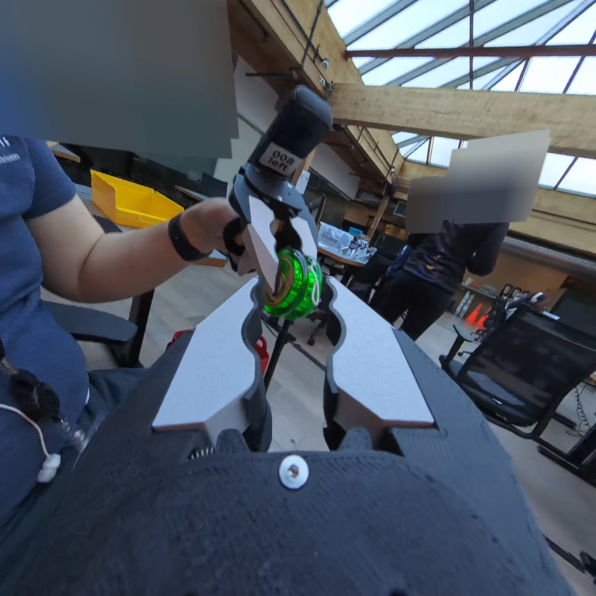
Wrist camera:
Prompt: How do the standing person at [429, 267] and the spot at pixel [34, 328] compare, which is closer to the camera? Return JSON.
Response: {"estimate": "spot at pixel [34, 328]"}

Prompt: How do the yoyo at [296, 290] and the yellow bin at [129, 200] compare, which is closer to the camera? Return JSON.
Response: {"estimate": "yoyo"}

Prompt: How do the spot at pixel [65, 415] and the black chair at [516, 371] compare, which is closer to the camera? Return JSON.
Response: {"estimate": "spot at pixel [65, 415]"}

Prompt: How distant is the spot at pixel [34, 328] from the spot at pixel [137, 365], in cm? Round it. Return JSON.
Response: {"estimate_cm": 114}

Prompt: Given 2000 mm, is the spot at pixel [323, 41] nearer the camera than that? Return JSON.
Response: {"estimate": false}

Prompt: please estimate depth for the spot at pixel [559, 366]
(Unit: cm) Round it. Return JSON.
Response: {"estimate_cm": 127}

